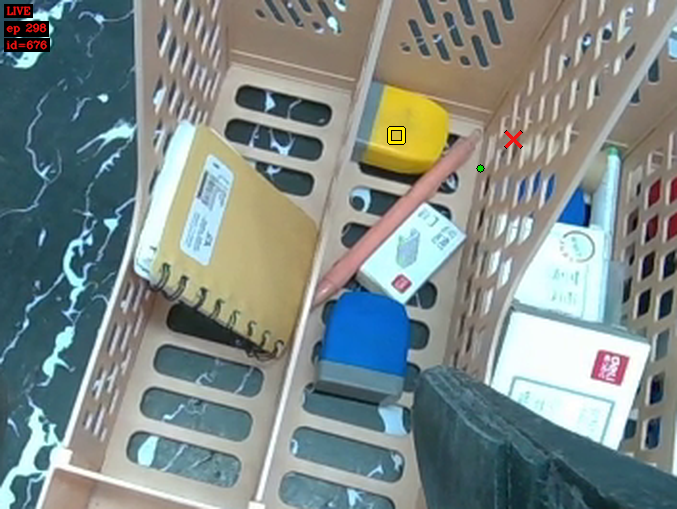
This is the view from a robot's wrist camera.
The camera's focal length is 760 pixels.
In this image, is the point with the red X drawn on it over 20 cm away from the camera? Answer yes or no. Yes.
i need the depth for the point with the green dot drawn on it 44.5 cm.
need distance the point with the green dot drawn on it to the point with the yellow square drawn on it 5.4 cm.
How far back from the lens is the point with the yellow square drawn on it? 42.8 cm.
